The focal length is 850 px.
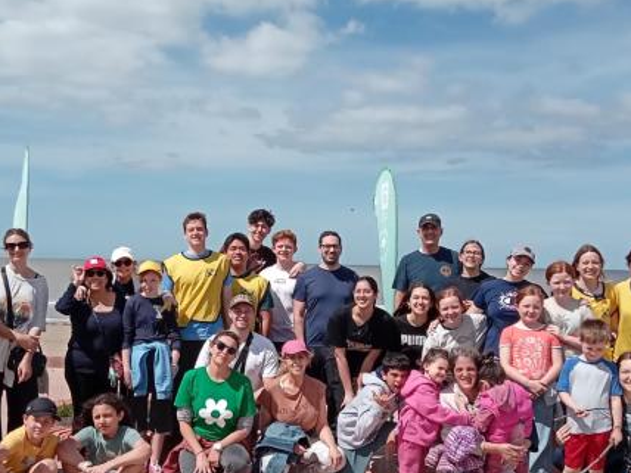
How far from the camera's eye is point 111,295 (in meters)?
5.89

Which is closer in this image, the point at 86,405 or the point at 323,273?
the point at 86,405

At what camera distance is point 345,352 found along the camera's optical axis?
20.2 feet

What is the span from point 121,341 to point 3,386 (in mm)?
846

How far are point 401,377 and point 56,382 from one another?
6672 mm

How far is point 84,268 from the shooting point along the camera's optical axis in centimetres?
576

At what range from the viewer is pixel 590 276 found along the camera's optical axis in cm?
620

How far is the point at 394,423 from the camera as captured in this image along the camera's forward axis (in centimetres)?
587

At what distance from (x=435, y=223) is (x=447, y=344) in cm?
123

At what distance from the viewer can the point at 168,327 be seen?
603 cm

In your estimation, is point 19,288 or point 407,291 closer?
point 19,288

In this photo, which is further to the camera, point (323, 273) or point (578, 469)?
point (323, 273)

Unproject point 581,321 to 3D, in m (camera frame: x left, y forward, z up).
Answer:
(-1.79, 5.86, -0.58)

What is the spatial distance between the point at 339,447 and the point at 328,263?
161 centimetres

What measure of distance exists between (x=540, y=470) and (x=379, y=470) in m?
1.40

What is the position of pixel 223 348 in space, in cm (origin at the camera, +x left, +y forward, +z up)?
(58, 535, -71)

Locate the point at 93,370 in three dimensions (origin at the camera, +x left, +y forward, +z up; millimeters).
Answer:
(1533, 5775, -928)

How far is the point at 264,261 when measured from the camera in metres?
7.34

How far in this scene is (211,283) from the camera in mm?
6240

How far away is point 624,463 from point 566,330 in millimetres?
971

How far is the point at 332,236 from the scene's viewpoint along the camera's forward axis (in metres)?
6.77
